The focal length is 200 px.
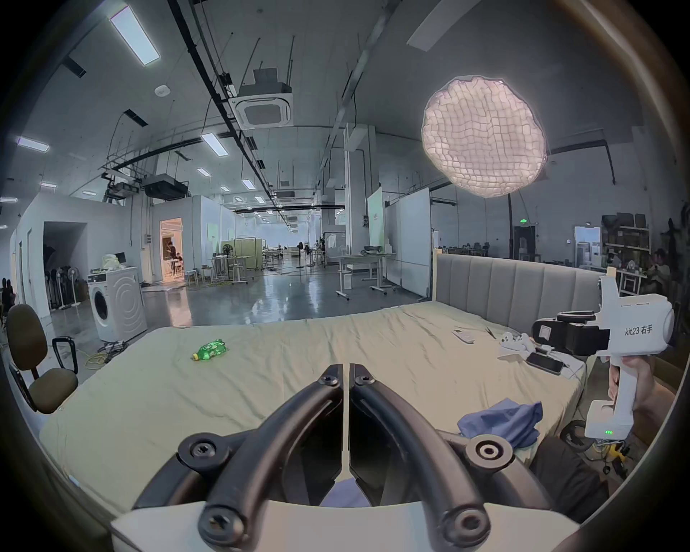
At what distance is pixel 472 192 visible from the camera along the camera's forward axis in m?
1.243

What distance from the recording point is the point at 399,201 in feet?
12.573

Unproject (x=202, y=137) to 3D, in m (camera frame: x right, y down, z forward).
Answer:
(-2.965, -2.900, 2.917)

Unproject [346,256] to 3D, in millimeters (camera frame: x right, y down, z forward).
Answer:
(27, -335, 3373)

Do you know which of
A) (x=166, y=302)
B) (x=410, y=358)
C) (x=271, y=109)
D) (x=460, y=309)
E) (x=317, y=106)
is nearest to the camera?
(x=410, y=358)

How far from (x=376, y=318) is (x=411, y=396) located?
0.666 m

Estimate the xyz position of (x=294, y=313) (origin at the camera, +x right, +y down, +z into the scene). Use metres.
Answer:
(-0.736, 0.527, 2.859)

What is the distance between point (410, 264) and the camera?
3.622 meters

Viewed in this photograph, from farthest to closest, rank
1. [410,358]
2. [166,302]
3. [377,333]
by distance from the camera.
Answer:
1. [166,302]
2. [377,333]
3. [410,358]

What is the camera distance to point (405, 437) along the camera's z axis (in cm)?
5.1

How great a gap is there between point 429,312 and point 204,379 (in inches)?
48.22

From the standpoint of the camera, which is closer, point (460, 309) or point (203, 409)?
point (203, 409)

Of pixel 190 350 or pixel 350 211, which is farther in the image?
pixel 350 211

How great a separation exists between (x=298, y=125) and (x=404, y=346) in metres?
7.424

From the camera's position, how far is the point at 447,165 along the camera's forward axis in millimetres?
1220

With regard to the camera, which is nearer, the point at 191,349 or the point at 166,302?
the point at 191,349

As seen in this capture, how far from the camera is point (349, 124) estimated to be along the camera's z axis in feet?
18.130

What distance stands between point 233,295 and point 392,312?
12.306 ft

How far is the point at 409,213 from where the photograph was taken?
3472mm

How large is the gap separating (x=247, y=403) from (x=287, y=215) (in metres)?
7.728

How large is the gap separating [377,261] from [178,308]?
12.870 feet

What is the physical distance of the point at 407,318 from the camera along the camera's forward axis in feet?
3.767

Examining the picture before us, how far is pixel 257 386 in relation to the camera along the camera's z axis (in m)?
0.564
